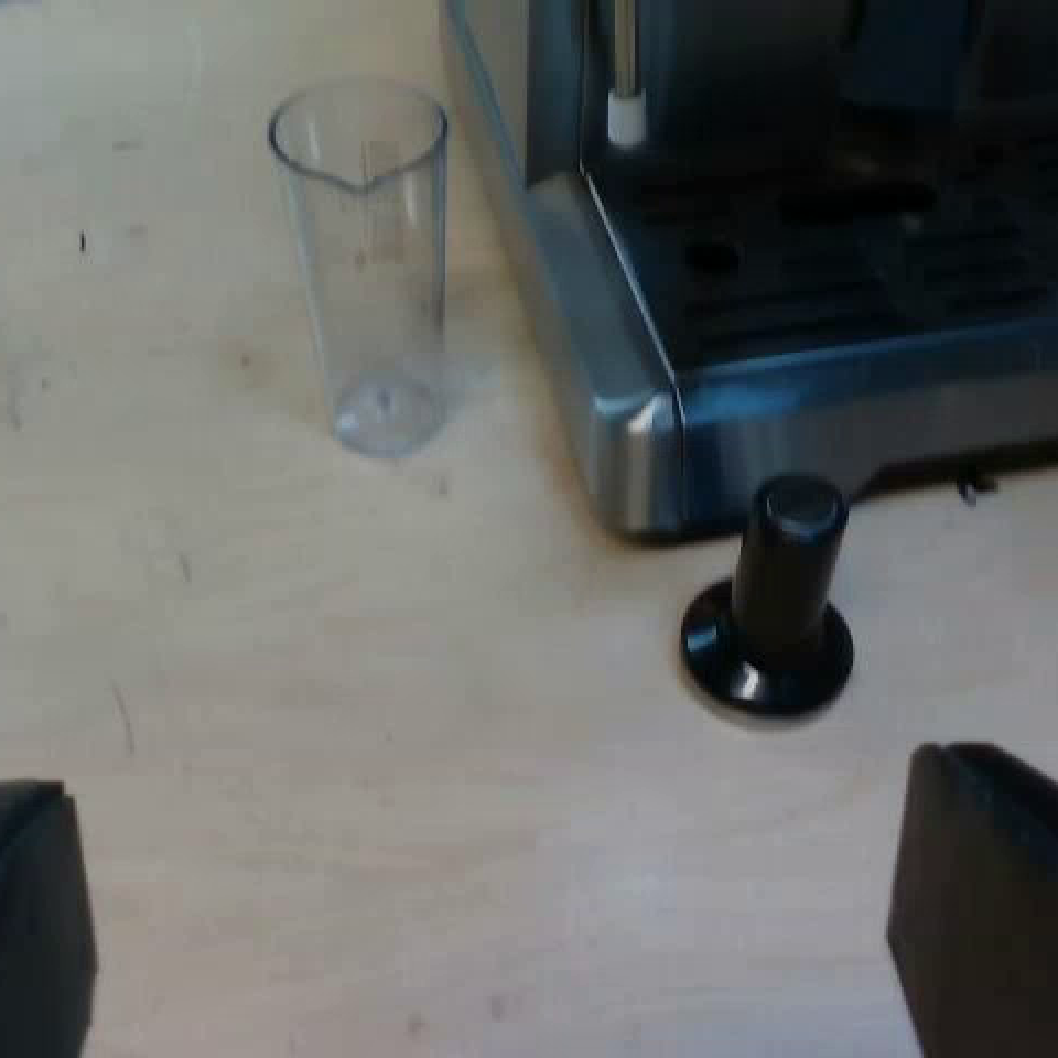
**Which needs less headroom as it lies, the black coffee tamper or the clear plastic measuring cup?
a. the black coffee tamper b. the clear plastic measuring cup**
a

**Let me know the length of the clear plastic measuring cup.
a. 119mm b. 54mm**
a

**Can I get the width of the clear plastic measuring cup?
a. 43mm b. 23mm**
a

